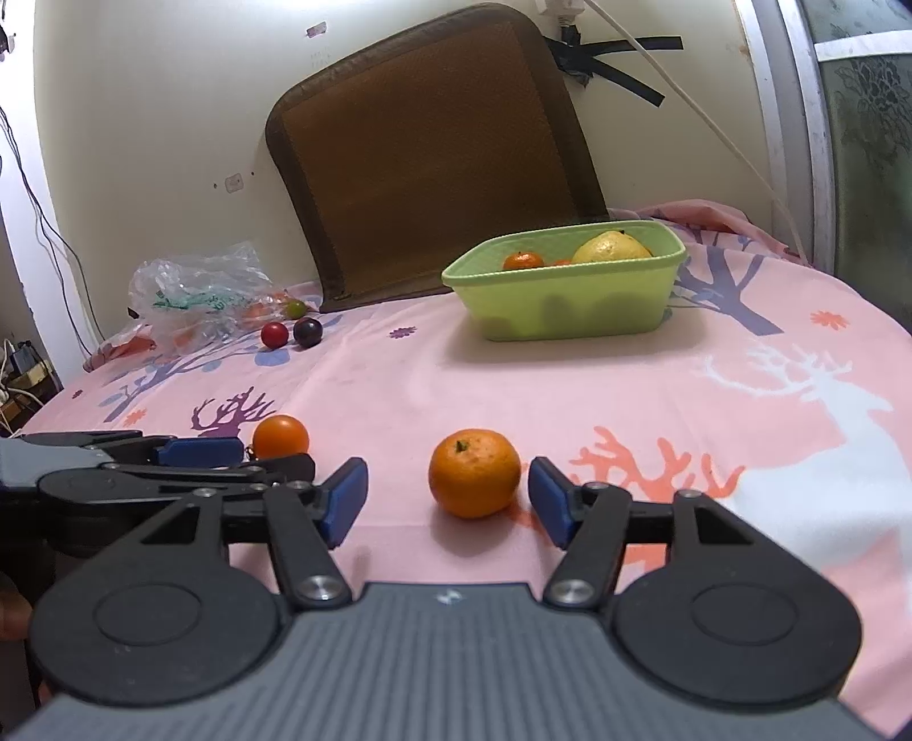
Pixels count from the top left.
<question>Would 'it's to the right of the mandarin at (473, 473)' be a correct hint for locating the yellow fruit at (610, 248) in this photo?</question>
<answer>yes</answer>
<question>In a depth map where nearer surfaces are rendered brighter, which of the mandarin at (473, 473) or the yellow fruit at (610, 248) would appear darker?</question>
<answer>the yellow fruit</answer>
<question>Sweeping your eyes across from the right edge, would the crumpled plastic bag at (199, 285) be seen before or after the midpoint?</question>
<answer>after</answer>
